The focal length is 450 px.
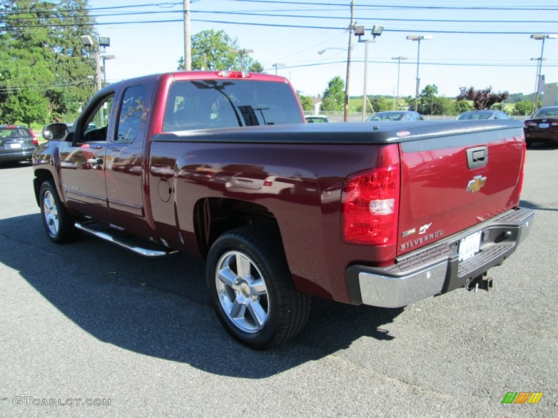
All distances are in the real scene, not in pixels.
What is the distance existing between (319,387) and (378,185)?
1.31 metres

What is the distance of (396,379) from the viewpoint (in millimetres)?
2746

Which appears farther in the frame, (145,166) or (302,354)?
(145,166)

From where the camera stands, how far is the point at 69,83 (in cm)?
6219

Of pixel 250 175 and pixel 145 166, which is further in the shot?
pixel 145 166

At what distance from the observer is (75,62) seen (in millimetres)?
65625

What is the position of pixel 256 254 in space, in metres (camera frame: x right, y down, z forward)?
(-0.14, 0.30, 2.91)

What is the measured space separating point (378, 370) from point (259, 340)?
0.82 m

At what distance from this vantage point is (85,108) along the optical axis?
489 centimetres

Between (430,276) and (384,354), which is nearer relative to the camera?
(430,276)

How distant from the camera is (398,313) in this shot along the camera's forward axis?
12.1 feet

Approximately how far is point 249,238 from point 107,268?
264 centimetres

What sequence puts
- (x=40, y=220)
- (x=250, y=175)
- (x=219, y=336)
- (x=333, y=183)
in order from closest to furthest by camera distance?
(x=333, y=183) → (x=250, y=175) → (x=219, y=336) → (x=40, y=220)

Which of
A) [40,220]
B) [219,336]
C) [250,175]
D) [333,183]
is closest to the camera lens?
[333,183]

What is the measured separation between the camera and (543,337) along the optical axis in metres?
3.17

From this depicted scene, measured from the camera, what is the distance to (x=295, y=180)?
8.41ft

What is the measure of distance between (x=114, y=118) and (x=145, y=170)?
0.96 m

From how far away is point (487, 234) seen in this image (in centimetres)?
311

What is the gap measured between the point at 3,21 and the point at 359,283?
67134 millimetres

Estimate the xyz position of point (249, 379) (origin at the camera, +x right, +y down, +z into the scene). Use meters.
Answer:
(-0.19, 1.08, 2.83)

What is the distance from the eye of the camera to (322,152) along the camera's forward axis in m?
2.45

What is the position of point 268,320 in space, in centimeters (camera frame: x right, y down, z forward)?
(-7, 75, 300)

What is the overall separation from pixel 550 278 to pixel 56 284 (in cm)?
482
